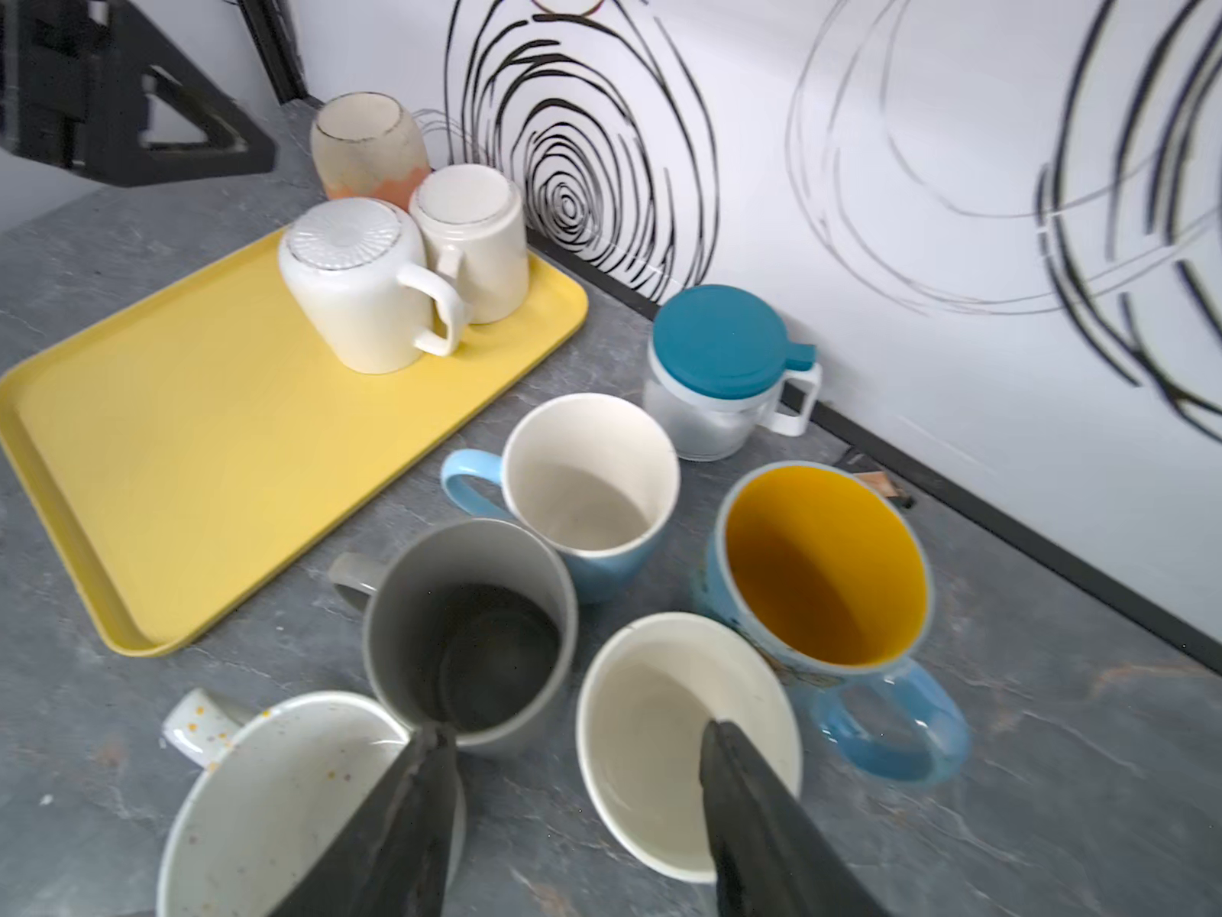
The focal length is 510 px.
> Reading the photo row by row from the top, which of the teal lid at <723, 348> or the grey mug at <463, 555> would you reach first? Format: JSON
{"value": "the teal lid"}
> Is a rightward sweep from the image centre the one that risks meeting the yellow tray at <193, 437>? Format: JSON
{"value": "no"}
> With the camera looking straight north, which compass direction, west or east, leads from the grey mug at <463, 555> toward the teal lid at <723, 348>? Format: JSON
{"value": "east"}
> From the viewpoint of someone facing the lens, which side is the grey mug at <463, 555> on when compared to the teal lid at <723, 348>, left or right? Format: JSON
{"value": "right"}
